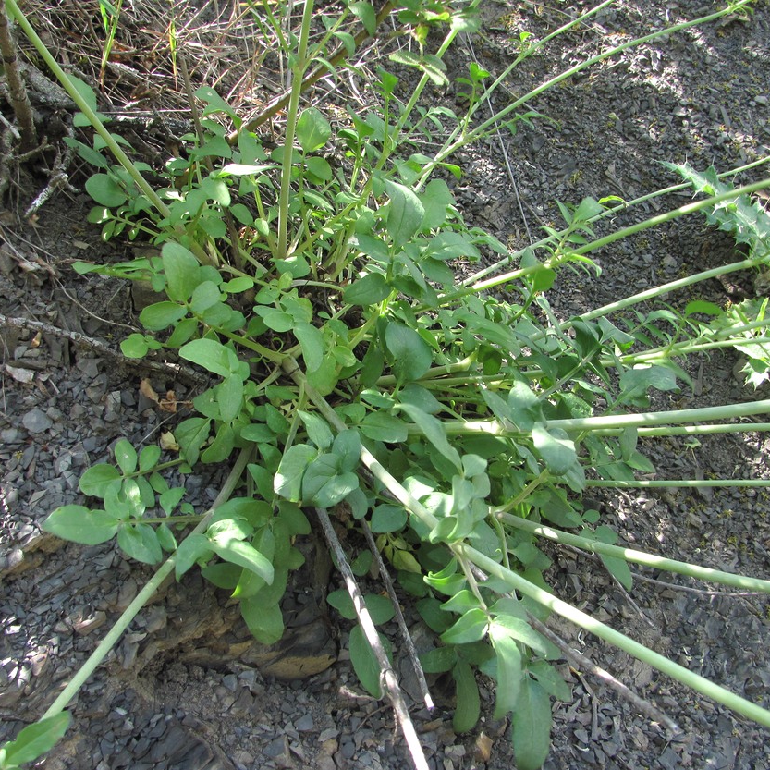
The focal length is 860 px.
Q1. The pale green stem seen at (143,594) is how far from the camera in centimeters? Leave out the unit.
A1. 61.4

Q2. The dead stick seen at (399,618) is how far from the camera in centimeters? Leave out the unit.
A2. 69.6

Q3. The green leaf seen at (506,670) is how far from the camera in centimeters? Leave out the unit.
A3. 51.2

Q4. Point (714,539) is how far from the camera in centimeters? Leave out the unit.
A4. 89.1

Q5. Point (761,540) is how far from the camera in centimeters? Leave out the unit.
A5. 89.8

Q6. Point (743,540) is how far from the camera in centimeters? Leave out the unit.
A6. 89.6

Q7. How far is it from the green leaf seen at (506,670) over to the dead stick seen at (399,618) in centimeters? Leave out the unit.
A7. 19.4

